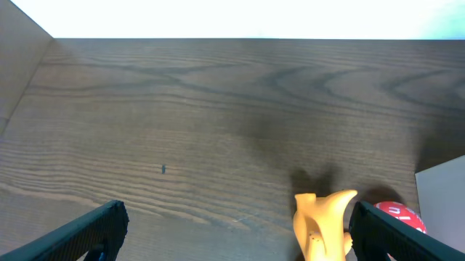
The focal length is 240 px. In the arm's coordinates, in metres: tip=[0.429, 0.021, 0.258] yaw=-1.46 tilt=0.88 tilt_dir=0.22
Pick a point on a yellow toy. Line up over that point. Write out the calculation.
Yellow toy: pixel (324, 222)
Spot straight below the gripper: (255, 229)
Offset right in the image ≈ 0.081 m
Offset up in the image ≈ 0.006 m
Image right, in the arm's axes = (cos(yaw), sin(yaw)) = (cos(-1.46), sin(-1.46)) = (0.111, -0.994)
Image up, in the arm's axes = (-sin(yaw), cos(yaw)) = (0.994, 0.111)
Move = offset right * image right + offset up * image up = 0.081 * (0.111, -0.994) + 0.006 * (0.994, 0.111) = (0.015, -0.080) m
Target = tip + move = (0.429, 0.021) + (0.015, -0.080) = (0.444, -0.059) m
Distance to move = sqrt(0.015^2 + (-0.080)^2) = 0.081 m
Lined up before moving (within 0.02 m)? 0.081 >= 0.02, so no
